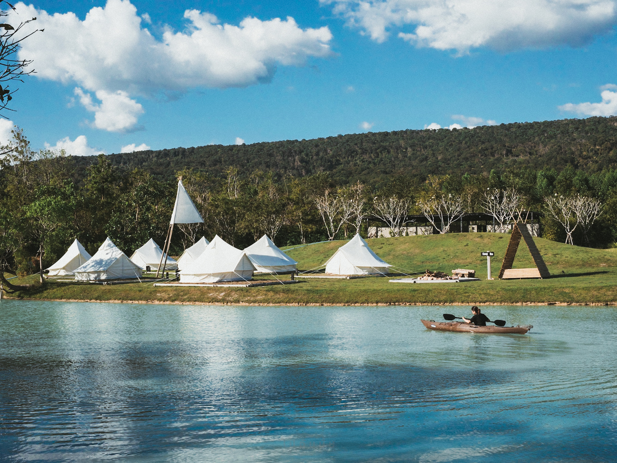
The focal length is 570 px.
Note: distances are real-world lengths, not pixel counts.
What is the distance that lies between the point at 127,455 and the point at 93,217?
207 ft

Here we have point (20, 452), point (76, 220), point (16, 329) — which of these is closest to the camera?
point (20, 452)

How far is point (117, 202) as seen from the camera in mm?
71188

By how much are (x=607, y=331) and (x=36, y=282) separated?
37.6 m

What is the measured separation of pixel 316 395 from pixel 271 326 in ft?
35.7

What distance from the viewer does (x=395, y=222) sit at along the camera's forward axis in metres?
79.2

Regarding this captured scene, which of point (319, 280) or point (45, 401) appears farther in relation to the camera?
point (319, 280)

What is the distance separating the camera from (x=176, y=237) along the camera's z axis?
247 ft

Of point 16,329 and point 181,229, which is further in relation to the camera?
point 181,229

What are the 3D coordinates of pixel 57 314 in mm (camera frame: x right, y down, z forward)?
(-12862, 4235, 29344)

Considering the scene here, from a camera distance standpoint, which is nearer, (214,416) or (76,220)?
(214,416)

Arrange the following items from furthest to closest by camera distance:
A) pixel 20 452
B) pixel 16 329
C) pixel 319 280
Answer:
pixel 319 280, pixel 16 329, pixel 20 452

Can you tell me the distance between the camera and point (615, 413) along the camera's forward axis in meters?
11.0

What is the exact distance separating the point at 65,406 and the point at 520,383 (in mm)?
10156

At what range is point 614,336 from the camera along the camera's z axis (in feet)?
61.8

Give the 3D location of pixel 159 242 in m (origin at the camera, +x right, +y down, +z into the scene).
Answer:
(-18.39, 1.29, 70.50)

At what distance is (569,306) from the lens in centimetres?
2686

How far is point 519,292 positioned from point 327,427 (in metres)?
20.9

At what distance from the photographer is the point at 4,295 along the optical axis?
3838cm

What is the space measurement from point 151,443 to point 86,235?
63097 mm

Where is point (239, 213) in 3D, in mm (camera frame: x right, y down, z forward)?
(-8884, -2265, 73625)

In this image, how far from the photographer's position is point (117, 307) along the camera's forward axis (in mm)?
31812

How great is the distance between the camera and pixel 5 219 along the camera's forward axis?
130 feet
